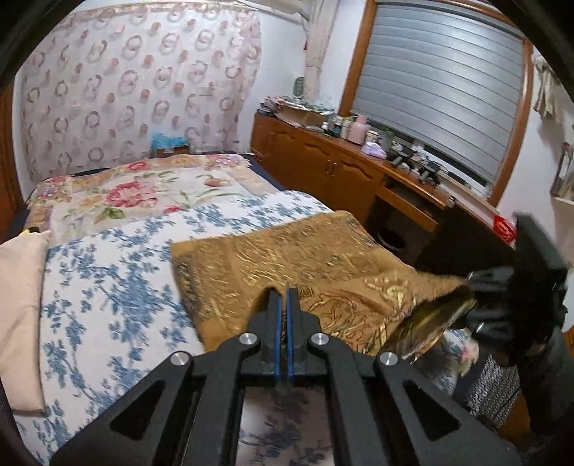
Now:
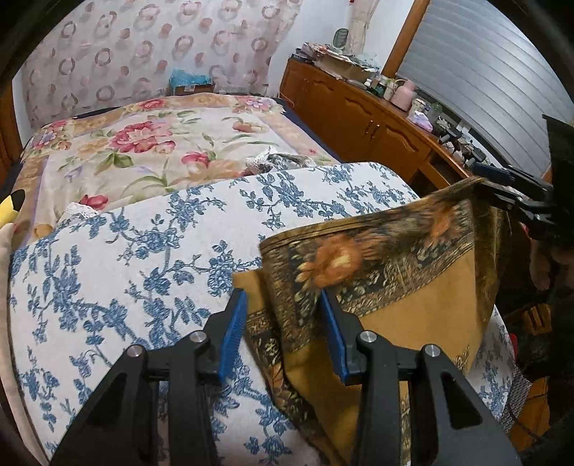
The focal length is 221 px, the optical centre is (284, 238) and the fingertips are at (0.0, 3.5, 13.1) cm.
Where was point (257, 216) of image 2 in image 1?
[191, 228]
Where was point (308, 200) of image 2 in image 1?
[224, 218]
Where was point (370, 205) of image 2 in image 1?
[273, 218]
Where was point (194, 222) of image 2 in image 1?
[157, 231]
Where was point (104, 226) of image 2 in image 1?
[110, 234]
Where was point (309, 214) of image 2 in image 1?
[223, 225]
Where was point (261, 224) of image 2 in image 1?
[192, 231]
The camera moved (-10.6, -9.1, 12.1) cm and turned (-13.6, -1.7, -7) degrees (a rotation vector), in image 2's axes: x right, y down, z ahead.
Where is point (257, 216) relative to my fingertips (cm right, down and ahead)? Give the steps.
Match in image 1: (191, 228)
Lens distortion: too large to triangulate
Estimated depth ≈ 19.5 cm
Right of the camera = (x - centre x) · depth / focal length = (257 - 284) · 19.5 / 221 = -2.4 cm
Down from the camera = (y - centre y) · depth / focal length = (216 - 238) · 19.5 / 221 = -1.9 cm
From the fingertips = (right, down, depth) - fingertips = (-2.4, -1.9, 19.5) - (0.0, 3.5, 13.1) = (-2.4, -5.4, 6.4) cm
Between the fingers? no
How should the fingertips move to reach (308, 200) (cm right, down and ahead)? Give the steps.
Match in image 1: (224, 218)
Lens distortion: small
Corrected for the turn = (224, 218) rotated by (13.6, 1.7, 7) degrees = (234, 156)
Shift in x = 234 - 308 = -74 px
Pixels from centre = 234 - 284 = -50 px
Depth = (focal length · move right - pixels from centre · move ahead) / shift = (221 · (-10.6) - (-50) · 12.1) / (-74) = (-2342.6 - (-605)) / (-74) = -1737.6 / (-74) = 23.5 cm
Right of the camera = (x - centre x) · depth / focal length = (308 - 284) · 23.5 / 221 = 2.6 cm
Down from the camera = (y - centre y) · depth / focal length = (200 - 238) · 23.5 / 221 = -4.0 cm
From the fingertips = (right, down, depth) - fingertips = (2.6, -4.0, 23.5) - (0.0, 3.5, 13.1) = (2.6, -7.5, 10.4) cm
Between the fingers? no
